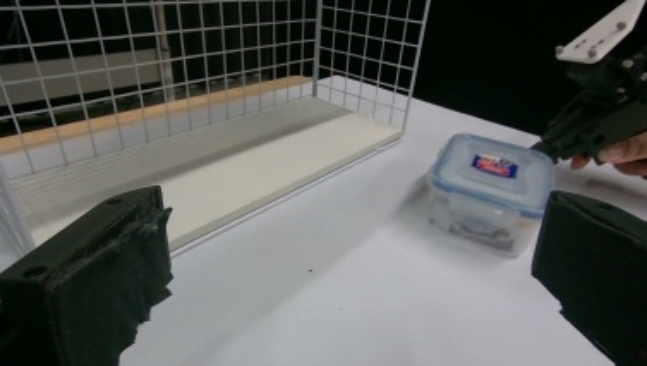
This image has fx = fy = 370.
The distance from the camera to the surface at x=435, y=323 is 9.3 inches.
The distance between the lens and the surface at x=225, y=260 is 10.6 inches.
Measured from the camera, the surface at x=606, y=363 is 8.7 inches away.
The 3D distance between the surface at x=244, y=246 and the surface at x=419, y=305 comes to 5.3 inches.
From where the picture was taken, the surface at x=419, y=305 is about 9.8 inches away.
